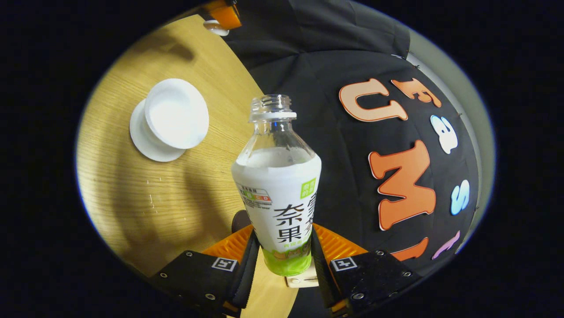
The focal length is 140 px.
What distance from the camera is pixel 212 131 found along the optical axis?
24.4 cm

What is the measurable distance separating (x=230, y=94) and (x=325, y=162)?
1.393 feet

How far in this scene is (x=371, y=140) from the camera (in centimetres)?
46.6

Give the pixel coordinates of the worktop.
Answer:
(145, 207)

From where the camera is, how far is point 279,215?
0.263ft

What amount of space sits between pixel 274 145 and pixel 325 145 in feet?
1.611

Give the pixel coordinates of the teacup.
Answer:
(176, 114)

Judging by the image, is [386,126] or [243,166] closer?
[243,166]

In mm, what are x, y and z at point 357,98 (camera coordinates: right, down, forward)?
(316, -312, 491)

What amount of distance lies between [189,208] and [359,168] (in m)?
0.518

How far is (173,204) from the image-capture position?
4.97 inches

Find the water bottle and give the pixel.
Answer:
[278,185]

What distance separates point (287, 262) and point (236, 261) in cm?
6.6

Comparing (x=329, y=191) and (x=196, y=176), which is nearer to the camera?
(x=196, y=176)

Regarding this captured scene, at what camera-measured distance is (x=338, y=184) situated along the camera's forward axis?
48.7 cm

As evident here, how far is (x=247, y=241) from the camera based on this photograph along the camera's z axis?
0.102 m

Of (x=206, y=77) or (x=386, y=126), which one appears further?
(x=386, y=126)

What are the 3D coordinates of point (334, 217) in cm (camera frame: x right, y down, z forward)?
(18.8, 23.4, 46.7)

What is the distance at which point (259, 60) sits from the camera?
0.562 m

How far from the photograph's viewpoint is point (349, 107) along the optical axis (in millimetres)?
504
